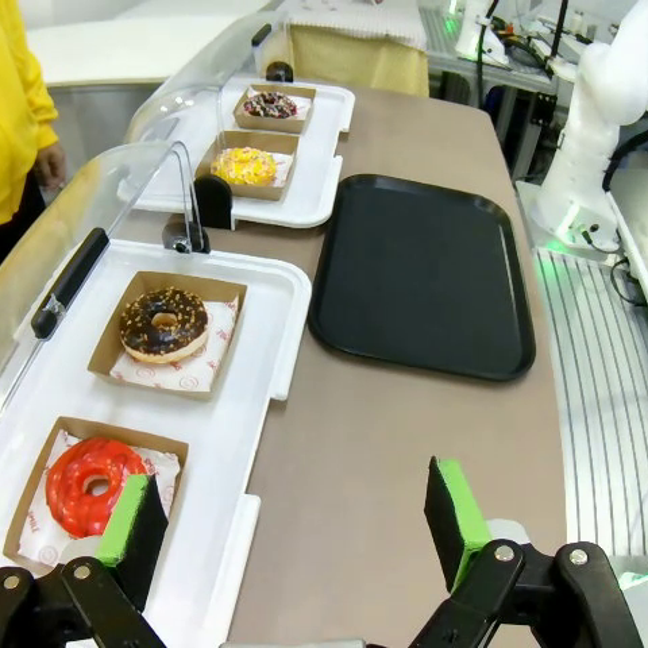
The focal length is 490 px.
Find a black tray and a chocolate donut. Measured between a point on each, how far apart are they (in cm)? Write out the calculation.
Black tray: pixel (420, 282), depth ~ 58.0 cm
Chocolate donut: pixel (165, 324), depth ~ 49.2 cm
Offset across the image ~ 30.1 cm
Depth offset = 58.0 - 49.2 = 8.8 cm
Straight-line distance = sqrt(offset across the image**2 + depth offset**2) = sqrt(30.1**2 + 8.8**2) = 31.4 cm
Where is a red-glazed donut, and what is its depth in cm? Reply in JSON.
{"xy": [96, 459], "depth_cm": 39.5}
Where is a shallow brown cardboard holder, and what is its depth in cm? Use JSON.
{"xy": [81, 428], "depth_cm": 42.8}
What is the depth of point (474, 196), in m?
0.677
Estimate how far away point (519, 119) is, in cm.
183.0
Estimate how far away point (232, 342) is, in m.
0.499
